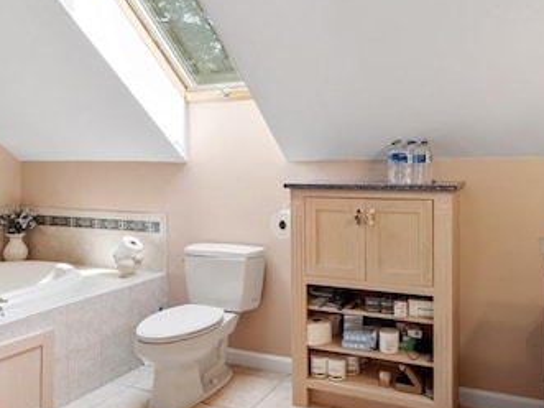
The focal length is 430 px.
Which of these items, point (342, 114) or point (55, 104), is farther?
point (55, 104)

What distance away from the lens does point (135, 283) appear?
279 cm

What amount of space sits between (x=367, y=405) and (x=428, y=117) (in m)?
1.41

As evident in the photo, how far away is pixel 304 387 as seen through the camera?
2.21m

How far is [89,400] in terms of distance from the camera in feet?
8.20

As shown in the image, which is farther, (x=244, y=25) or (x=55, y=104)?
(x=55, y=104)

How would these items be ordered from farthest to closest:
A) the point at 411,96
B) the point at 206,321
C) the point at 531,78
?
the point at 206,321, the point at 411,96, the point at 531,78

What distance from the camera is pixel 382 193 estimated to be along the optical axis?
1.89 m

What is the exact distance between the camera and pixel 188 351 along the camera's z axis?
7.18 feet

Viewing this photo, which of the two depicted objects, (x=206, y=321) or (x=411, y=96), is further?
(x=206, y=321)

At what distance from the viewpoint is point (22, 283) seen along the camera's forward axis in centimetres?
321

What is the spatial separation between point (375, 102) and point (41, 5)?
159cm

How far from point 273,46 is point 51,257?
2411 mm

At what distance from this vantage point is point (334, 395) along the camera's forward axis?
2.21m

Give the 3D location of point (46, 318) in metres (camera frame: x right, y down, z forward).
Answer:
(-1.03, 0.53, 2.37)

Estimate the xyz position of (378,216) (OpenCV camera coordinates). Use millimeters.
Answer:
(496, 53, 1927)

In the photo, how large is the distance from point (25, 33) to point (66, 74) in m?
0.25

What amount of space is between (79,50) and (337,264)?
1.65 meters

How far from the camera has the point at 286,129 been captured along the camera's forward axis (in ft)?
7.40

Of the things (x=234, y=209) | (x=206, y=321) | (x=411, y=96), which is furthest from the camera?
(x=234, y=209)

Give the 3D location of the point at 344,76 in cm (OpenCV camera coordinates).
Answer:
(33, -57, 187)

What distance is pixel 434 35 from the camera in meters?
1.56

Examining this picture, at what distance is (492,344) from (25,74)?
2.85 m
